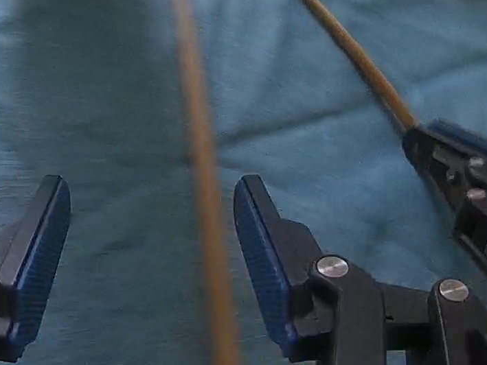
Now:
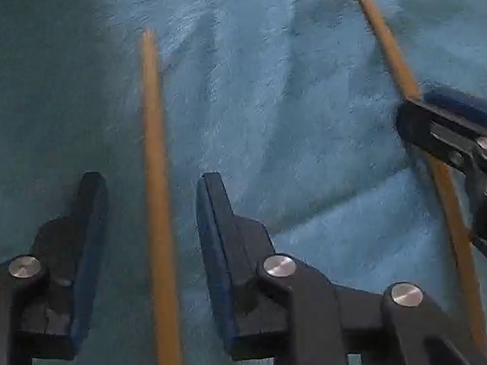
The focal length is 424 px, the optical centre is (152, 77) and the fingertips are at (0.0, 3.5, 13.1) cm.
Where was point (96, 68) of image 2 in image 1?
[140, 22]
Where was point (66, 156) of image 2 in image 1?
[122, 70]
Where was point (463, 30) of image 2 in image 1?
[434, 14]
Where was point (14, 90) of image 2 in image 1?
[84, 32]
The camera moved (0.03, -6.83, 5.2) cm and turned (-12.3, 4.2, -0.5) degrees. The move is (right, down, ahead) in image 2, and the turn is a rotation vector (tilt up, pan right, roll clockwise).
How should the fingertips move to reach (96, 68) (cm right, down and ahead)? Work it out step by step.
In image 1: (140, 22)
Lens distortion: small
With the camera's turn undone = (140, 22) rotated by (12.3, -4.2, 0.5) degrees = (108, -76)
Parallax in y = -76 - 68 = -144 px
Pixels from centre = -76 - 77 = -153 px
Depth = (focal length × move down - pixels from centre × move ahead) / parallax = (424 × (-6.83) - (-153) × 5.2) / (-144) = (-2895.92 - (-795.6)) / (-144) = -2100.32 / (-144) = 14.6 cm
Right of the camera = (x - centre x) × depth / focal length = (96 - 152) × 14.6 / 424 = -1.9 cm
Down from the camera = (y - centre y) × depth / focal length = (68 - 77) × 14.6 / 424 = -0.3 cm
Offset = (right, down, depth) - fingertips = (-1.9, -0.3, 14.6) - (0.0, 3.5, 13.1) = (-1.9, -3.8, 1.5) cm
Would the fingertips close on that exact spot? no
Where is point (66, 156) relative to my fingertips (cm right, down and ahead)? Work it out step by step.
In image 1: (122, 70)
Lens distortion: small
With the camera's turn undone = (122, 70) rotated by (12.3, -4.2, 0.5) degrees = (90, -24)
Parallax in y = -24 - 156 = -180 px
Pixels from centre = -24 - 77 = -101 px
Depth = (focal length × move down - pixels from centre × move ahead) / parallax = (424 × (-6.83) - (-101) × 5.2) / (-180) = (-2895.92 - (-525.2)) / (-180) = -2370.72 / (-180) = 13.2 cm
Right of the camera = (x - centre x) × depth / focal length = (66 - 152) × 13.2 / 424 = -2.7 cm
Down from the camera = (y - centre y) × depth / focal length = (156 - 77) × 13.2 / 424 = 2.5 cm
Offset = (right, down, depth) - fingertips = (-2.7, 2.5, 13.2) - (0.0, 3.5, 13.1) = (-2.7, -1.0, 0.1) cm
Would the fingertips close on that exact spot? maybe
